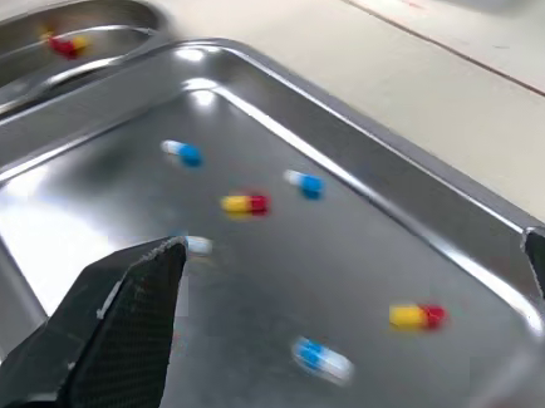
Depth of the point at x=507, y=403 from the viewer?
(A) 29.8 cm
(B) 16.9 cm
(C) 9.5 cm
B
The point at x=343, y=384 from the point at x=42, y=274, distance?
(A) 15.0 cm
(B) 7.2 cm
A
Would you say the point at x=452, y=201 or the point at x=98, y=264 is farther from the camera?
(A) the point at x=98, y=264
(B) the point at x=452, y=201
B
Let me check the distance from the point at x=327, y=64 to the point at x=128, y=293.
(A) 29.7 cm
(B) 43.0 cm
A
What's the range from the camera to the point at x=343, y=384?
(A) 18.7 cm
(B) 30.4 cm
A
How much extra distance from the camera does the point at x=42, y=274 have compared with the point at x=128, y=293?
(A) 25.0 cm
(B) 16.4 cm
B
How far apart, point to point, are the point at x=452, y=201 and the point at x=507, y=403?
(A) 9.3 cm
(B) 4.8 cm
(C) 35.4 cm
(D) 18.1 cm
A
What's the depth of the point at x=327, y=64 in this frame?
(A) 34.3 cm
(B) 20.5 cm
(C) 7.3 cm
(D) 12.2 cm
A
